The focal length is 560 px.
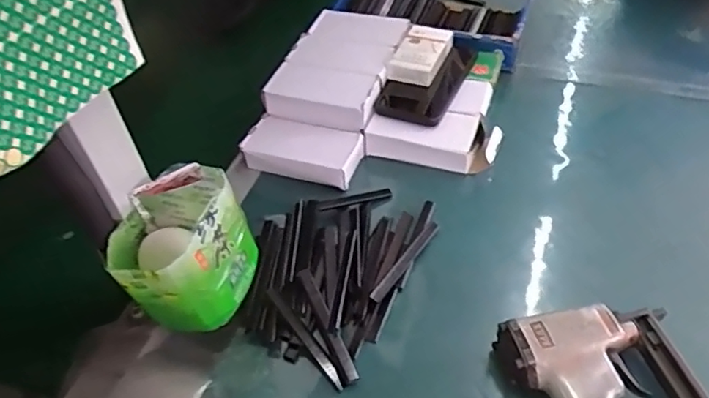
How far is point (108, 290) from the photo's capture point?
924mm

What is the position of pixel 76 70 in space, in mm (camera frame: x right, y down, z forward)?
(-176, -81, 355)

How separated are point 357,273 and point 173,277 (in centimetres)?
17.5

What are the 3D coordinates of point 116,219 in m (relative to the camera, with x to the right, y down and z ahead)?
(-0.188, 0.016, 0.444)

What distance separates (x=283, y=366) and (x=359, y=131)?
28.3cm

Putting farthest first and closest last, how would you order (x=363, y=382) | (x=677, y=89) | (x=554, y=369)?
(x=677, y=89)
(x=363, y=382)
(x=554, y=369)

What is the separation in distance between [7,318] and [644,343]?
35.38 inches

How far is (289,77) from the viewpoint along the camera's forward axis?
680 millimetres

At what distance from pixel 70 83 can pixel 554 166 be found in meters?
0.51

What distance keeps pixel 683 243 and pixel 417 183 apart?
27.4 cm

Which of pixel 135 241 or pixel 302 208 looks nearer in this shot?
pixel 135 241

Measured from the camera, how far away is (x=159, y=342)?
0.52 metres

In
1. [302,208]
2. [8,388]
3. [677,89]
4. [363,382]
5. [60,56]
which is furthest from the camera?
[8,388]

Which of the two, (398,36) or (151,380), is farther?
(398,36)

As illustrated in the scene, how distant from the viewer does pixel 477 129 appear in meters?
0.64

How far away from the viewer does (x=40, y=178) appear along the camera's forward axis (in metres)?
0.82

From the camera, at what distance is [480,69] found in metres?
0.71

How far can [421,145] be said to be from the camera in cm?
63.9

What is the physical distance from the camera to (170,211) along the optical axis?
0.45 metres

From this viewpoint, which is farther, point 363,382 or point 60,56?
point 363,382

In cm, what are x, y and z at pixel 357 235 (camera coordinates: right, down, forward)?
(0.3, 3.6, 55.5)

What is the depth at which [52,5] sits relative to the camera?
13.02 inches

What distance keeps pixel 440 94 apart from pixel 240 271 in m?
0.34
